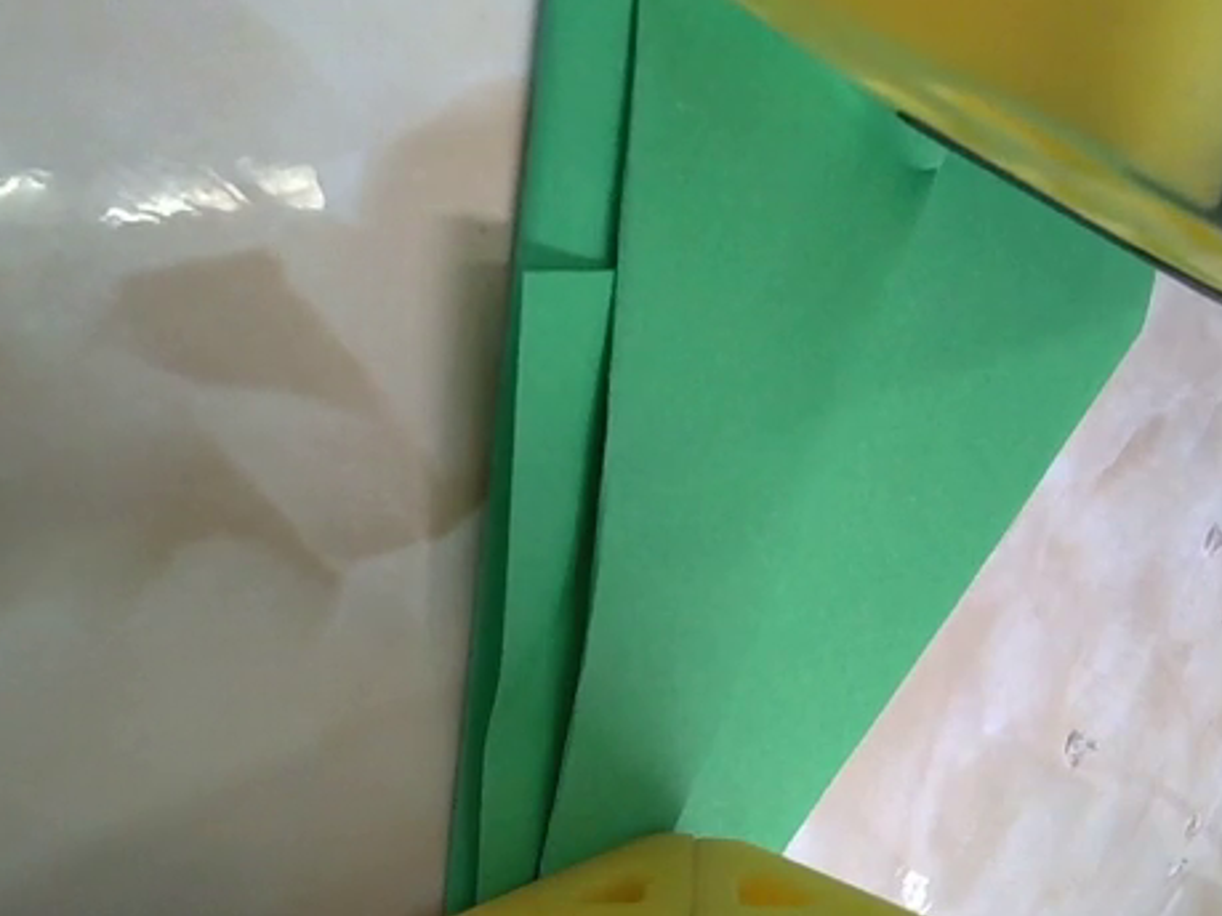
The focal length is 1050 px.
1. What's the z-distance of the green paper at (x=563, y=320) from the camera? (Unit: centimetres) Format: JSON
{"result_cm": 7.2}
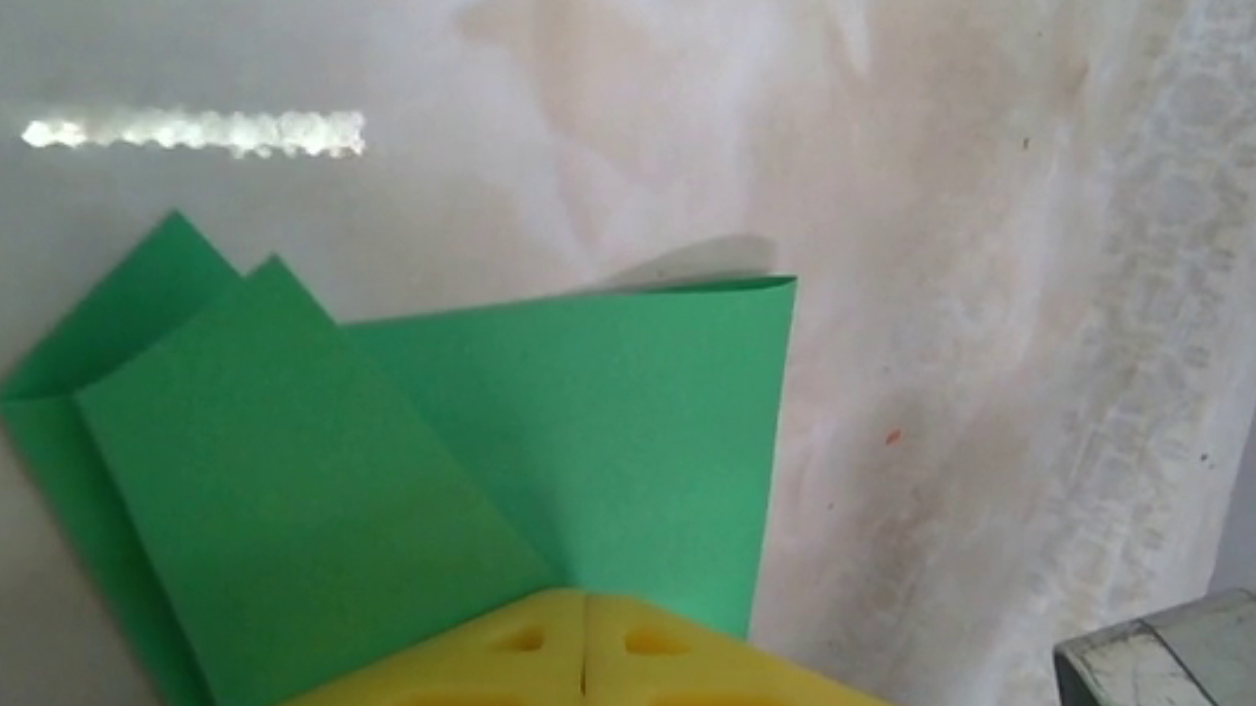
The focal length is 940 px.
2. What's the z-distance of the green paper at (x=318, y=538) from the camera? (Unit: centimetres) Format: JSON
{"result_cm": 6.8}
